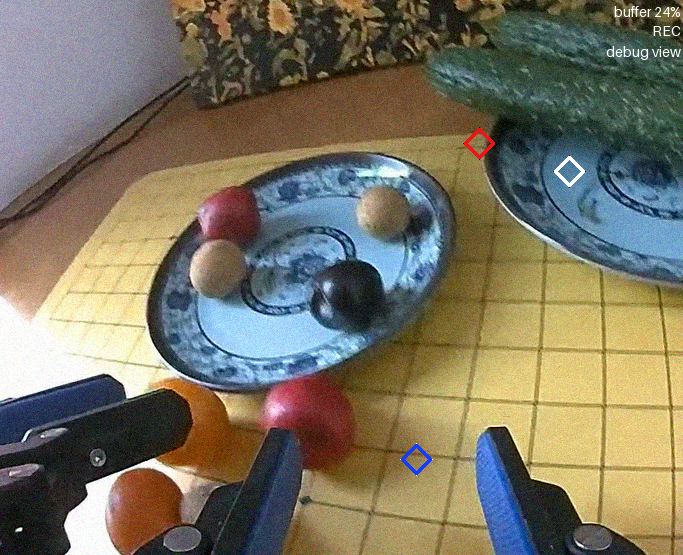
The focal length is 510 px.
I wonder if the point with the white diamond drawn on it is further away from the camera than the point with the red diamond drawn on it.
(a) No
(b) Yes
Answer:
(a) No
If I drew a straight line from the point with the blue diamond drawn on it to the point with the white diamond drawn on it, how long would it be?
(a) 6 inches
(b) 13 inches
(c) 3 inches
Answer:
(a) 6 inches
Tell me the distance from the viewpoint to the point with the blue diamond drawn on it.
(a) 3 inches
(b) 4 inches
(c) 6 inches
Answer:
(c) 6 inches
